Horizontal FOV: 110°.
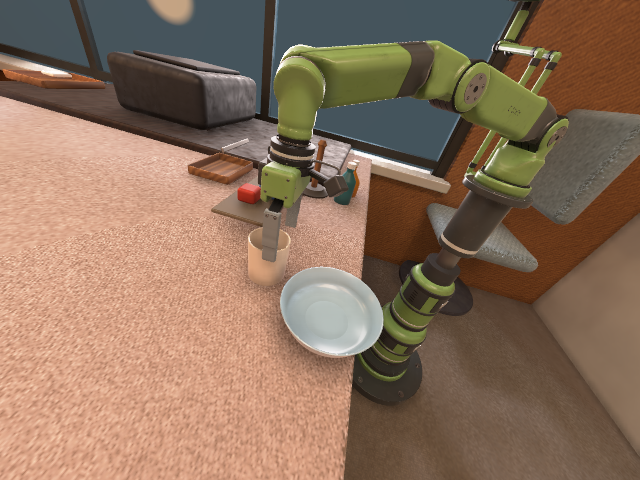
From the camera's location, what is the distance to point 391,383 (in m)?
1.023

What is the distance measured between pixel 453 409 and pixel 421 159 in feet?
4.379

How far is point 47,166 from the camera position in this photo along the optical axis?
0.610 meters

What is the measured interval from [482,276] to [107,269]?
2095 millimetres

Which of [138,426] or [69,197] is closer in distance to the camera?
[138,426]

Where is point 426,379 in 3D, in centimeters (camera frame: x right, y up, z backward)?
(52.6, -68.9, -111.8)

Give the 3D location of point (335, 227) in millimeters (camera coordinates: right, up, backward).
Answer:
(45, 37, -662)

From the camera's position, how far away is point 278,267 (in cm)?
41.4

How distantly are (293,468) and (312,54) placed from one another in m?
0.458

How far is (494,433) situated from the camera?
3.240 feet

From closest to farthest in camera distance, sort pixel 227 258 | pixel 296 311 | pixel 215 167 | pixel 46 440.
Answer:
pixel 46 440
pixel 296 311
pixel 227 258
pixel 215 167

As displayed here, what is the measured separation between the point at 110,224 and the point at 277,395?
495mm

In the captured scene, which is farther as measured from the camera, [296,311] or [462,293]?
[462,293]

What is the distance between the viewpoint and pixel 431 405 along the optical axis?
1.026 m

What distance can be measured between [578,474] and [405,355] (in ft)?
2.797

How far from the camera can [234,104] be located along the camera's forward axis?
1174 millimetres

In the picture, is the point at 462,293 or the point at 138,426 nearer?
the point at 138,426

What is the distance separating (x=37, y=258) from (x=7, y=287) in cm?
6.4

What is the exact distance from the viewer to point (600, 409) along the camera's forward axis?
1.180 metres

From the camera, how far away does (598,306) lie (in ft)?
4.408

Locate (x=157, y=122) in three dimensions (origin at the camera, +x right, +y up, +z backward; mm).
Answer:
(-725, 524, -1010)

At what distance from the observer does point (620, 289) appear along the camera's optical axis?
4.161 ft

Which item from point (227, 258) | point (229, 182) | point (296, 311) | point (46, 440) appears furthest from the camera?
point (229, 182)
